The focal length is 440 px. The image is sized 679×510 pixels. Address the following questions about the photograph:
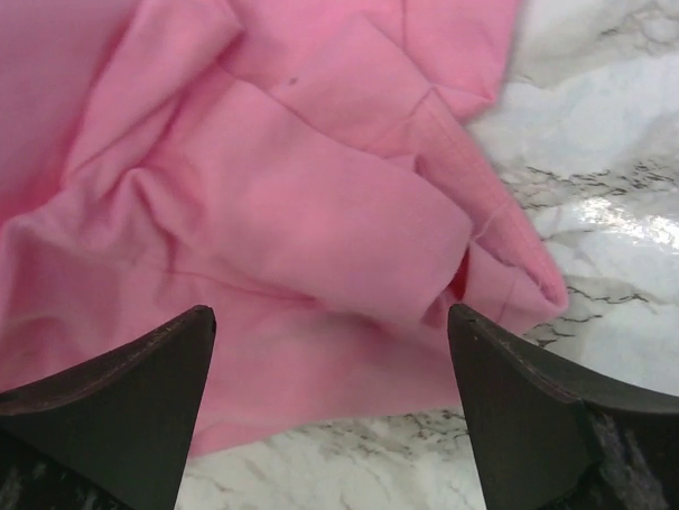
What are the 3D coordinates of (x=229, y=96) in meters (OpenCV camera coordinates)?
(-0.051, -0.073, 0.205)

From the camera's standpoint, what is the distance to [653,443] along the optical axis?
0.162 feet

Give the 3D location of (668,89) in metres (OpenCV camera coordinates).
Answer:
(0.119, -0.060, 0.155)

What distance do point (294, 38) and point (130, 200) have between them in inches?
4.15

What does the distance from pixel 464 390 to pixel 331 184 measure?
97mm

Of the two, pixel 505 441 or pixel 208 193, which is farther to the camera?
pixel 208 193

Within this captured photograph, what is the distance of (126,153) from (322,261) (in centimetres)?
10.5

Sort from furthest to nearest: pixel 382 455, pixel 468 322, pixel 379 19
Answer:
pixel 382 455 → pixel 379 19 → pixel 468 322

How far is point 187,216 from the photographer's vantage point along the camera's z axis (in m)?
0.203

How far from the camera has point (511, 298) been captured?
6.37 inches

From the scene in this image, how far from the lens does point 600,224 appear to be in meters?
0.168

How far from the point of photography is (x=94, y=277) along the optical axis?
0.208 meters

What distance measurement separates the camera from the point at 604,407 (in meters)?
0.061

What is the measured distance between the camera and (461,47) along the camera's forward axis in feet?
0.586

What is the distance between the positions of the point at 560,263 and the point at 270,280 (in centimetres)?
12.2

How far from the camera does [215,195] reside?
19.7 cm

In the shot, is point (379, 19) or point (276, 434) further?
point (276, 434)

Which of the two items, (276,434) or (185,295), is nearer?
(185,295)

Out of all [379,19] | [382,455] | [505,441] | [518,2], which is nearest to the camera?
[505,441]

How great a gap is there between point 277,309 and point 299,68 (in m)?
0.109

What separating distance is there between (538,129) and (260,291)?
0.139 metres

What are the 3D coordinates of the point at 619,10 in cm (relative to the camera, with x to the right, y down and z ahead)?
(10.3, -9.0, 15.8)

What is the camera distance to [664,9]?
0.153 metres
